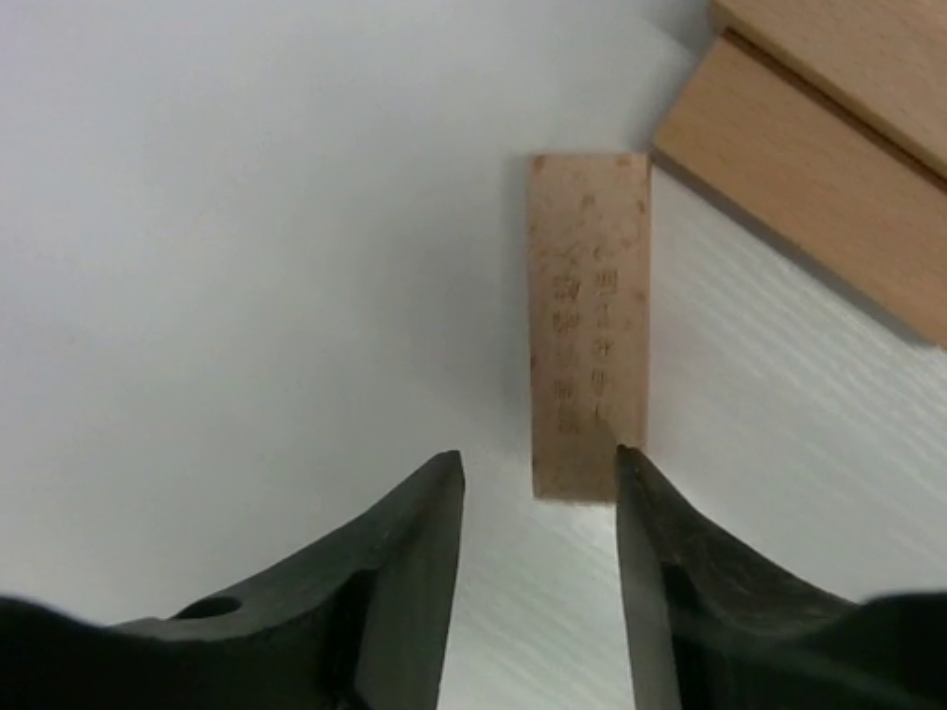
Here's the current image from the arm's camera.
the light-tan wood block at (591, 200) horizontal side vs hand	right
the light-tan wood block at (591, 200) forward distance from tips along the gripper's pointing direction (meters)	0.04
